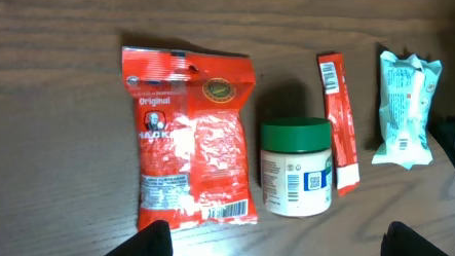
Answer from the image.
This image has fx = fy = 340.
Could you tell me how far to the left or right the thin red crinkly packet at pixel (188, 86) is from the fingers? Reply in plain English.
2.9 inches left to line up with the thin red crinkly packet at pixel (188, 86).
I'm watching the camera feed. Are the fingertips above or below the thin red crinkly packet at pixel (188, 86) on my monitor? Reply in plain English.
The fingertips appear below the thin red crinkly packet at pixel (188, 86) in the shot.
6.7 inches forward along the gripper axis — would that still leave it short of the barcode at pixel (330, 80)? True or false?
True.
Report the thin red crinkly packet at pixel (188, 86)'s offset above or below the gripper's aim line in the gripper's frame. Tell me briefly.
It's 1.0 inches down.
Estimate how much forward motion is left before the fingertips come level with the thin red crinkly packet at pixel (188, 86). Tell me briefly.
The thin red crinkly packet at pixel (188, 86): 7.8 inches.
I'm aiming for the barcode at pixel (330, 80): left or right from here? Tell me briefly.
Right, no doubt.
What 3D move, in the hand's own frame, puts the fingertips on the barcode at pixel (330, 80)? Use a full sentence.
It's 2.3 inches right, 1.8 inches down and 10.6 inches forward in the gripper's frame.
